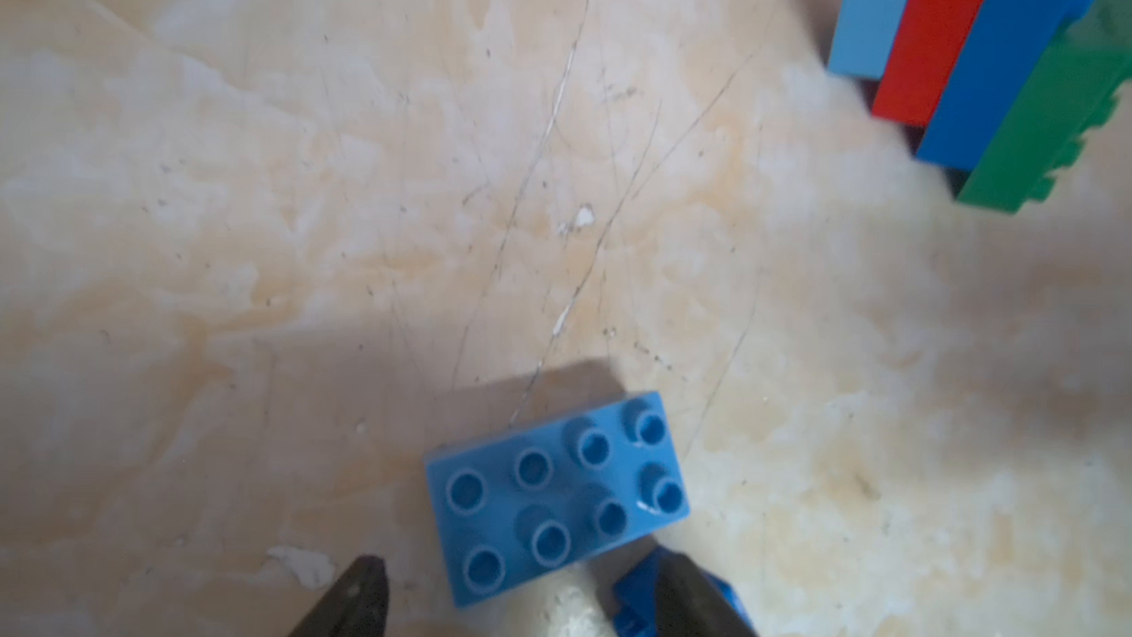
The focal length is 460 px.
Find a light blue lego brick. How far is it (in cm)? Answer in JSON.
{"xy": [541, 496], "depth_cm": 11.1}
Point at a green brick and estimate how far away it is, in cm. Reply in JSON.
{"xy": [1046, 106], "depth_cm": 15.1}
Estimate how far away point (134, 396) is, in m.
0.11
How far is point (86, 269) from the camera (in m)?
0.11
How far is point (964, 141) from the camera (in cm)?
17.2
